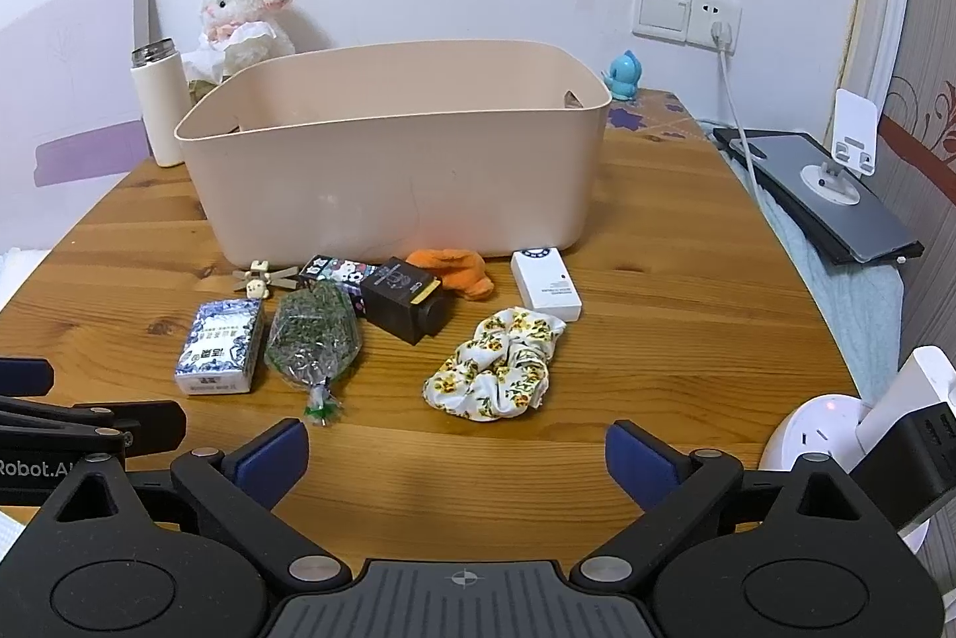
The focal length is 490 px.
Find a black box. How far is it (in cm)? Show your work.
Position in the image: (406, 301)
Opposite edges: (365, 278), (446, 323)
Size in the image = sqrt((446 - 365)^2 + (323 - 278)^2) = 93 px
Actual size ≈ 5.6 cm
Depth = focal length * actual size / size in the image = 490 * 5.6 / 93 = 29.5 cm
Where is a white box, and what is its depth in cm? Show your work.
Position in the image: (545, 286)
Opposite edges: (520, 295), (569, 277)
Size in the image = sqrt((569 - 520)^2 + (295 - 277)^2) = 52 px
Actual size ≈ 3.5 cm
Depth = focal length * actual size / size in the image = 490 * 3.5 / 52 = 33.0 cm
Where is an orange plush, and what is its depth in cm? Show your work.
Position in the image: (461, 268)
Opposite edges: (421, 249), (494, 287)
Size in the image = sqrt((494 - 421)^2 + (287 - 249)^2) = 82 px
Actual size ≈ 5.2 cm
Depth = focal length * actual size / size in the image = 490 * 5.2 / 82 = 31.1 cm
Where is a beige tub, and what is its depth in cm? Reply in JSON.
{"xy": [391, 149], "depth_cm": 27.3}
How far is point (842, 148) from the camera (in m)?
0.47
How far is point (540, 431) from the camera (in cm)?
25.1
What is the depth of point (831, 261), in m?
0.47
